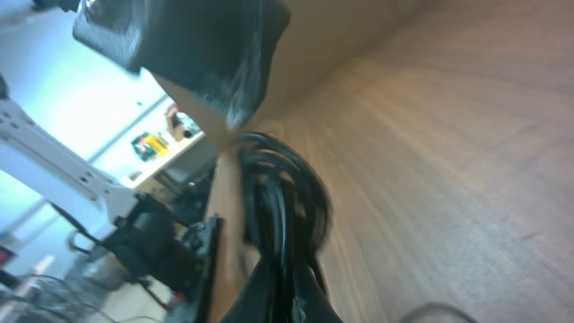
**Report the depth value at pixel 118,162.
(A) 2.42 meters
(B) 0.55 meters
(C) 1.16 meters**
A

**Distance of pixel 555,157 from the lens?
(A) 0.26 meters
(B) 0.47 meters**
A

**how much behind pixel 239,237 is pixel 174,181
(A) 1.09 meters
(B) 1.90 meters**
B

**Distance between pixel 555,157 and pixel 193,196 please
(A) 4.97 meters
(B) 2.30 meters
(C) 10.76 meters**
B

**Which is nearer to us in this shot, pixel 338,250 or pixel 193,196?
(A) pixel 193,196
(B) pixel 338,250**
B

